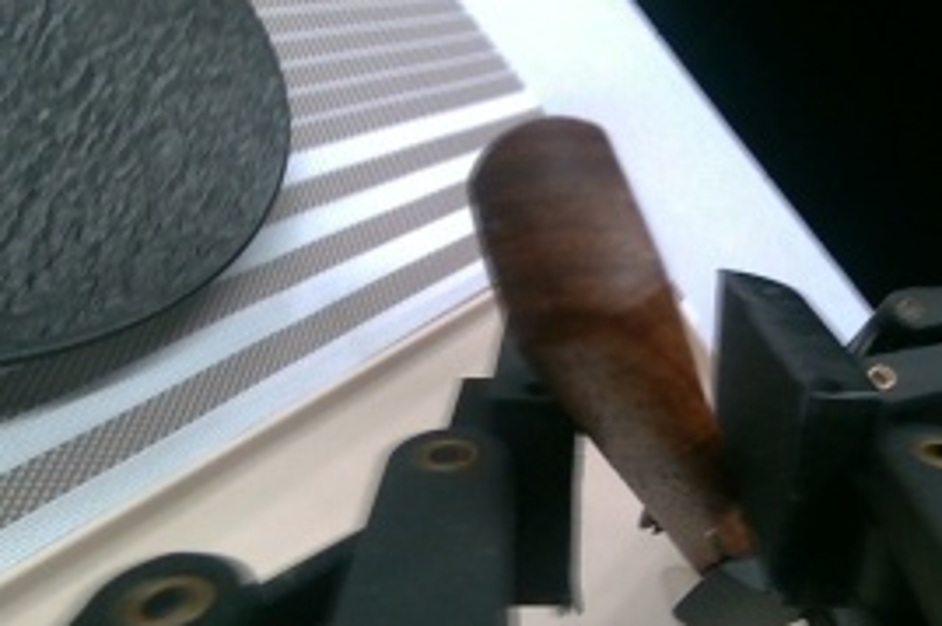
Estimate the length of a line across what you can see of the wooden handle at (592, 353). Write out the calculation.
Actual size ≈ 1.5 cm
Edges: (538, 373), (680, 322)
Apparent size = √((680 - 538)² + (373 - 322)²) = 151 px
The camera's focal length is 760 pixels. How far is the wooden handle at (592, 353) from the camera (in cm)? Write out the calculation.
Depth = focal length · actual size / apparent size = 760 · 1.5 / 151 = 7.5 cm
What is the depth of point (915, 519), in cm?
6.6
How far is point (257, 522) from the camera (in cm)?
20.6
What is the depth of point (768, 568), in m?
0.087
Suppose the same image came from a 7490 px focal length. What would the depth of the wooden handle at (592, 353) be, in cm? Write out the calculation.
Depth = focal length · actual size / apparent size = 7490 · 1.5 / 151 = 74.4 cm
